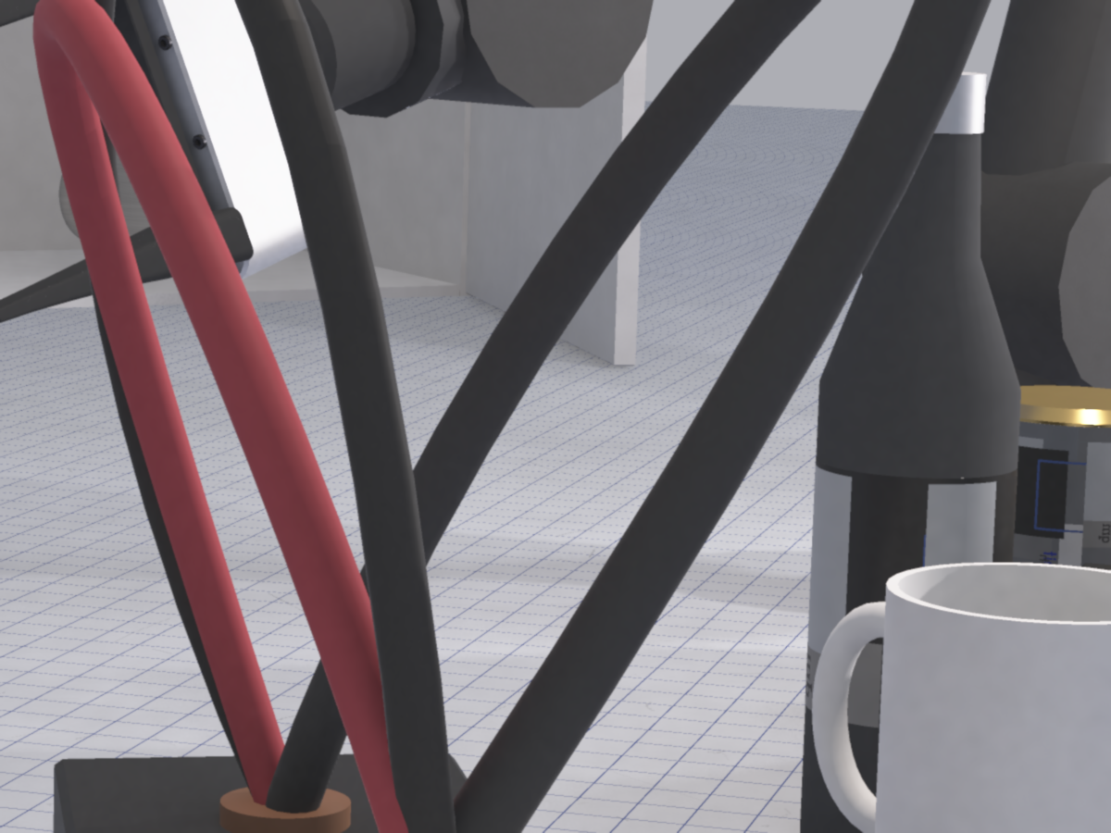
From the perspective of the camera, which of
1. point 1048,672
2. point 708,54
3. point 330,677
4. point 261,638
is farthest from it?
point 261,638

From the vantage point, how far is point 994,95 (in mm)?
1346

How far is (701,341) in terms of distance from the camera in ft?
7.303

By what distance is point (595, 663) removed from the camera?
53.0 centimetres

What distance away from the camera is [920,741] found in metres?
0.851

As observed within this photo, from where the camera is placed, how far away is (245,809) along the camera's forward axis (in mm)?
733

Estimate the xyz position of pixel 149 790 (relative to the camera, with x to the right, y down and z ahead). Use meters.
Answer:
(-0.095, 0.088, 0.765)

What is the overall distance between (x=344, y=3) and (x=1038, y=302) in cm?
33.4

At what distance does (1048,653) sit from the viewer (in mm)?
830

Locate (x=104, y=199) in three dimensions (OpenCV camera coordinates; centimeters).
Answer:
(-9.7, -4.7, 70.4)

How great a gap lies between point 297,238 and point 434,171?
1397 millimetres

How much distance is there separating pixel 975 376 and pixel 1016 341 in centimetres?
37.0

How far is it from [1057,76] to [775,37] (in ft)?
2.428

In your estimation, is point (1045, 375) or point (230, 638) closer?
point (230, 638)

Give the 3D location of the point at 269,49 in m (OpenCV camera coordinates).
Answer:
(-0.045, -0.058, 0.516)

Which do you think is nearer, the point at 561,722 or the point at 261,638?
the point at 561,722

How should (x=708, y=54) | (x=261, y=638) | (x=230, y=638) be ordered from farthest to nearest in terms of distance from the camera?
(x=261, y=638) > (x=230, y=638) > (x=708, y=54)

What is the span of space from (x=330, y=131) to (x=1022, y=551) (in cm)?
58.4

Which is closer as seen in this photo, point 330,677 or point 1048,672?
point 330,677

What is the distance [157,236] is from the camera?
564 mm

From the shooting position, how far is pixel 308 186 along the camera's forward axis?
1.669ft

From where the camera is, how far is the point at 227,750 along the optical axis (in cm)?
106.9

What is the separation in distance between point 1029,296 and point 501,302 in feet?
3.544
